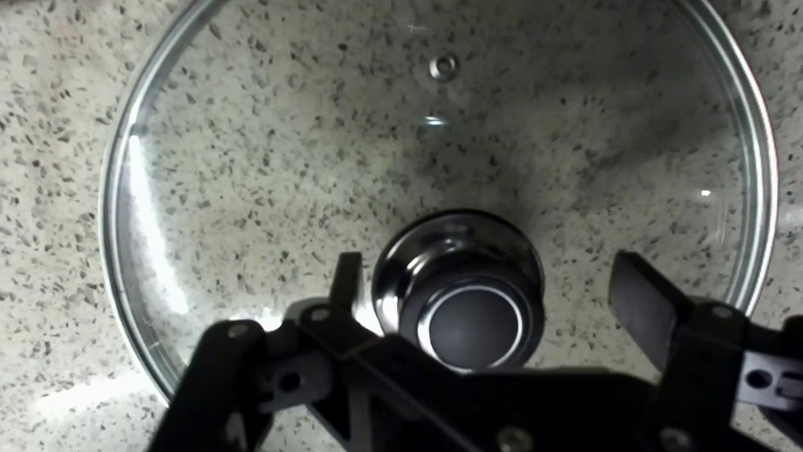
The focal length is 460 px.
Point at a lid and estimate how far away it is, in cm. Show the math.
Position in the image: (330, 118)
Endpoints: (101, 205), (774, 154)
Size in the image = sqrt((774 - 101)**2 + (205 - 154)**2) = 675 px
Actual size ~ 26.7 cm
Distance from the camera = focal length * actual size / size in the image = 460 * 26.7 / 675 = 18.2 cm
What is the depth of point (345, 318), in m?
0.114
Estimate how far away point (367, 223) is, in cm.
18.8
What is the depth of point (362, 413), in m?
0.097
